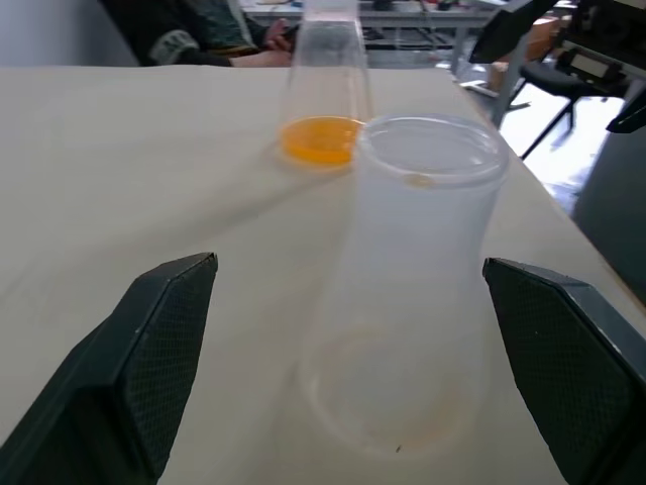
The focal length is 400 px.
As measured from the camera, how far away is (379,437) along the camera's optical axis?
0.173 meters

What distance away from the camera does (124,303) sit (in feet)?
0.224

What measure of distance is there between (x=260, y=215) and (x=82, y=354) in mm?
258

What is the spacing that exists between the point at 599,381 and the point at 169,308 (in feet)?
0.234

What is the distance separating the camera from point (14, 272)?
10.08 inches

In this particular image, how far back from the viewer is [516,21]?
7.69 inches

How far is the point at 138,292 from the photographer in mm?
71

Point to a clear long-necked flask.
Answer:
[321,101]

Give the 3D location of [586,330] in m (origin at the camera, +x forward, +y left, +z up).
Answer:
(0.065, -0.043, -0.014)

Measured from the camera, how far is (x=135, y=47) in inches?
32.97

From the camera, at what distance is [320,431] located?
0.173 meters

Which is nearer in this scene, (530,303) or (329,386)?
(530,303)

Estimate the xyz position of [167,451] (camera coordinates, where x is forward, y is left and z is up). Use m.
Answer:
(0.069, 0.027, -0.036)

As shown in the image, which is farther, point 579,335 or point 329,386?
point 329,386

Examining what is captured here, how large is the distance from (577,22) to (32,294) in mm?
347

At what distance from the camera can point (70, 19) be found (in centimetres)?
86.7

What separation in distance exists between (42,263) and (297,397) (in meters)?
0.202
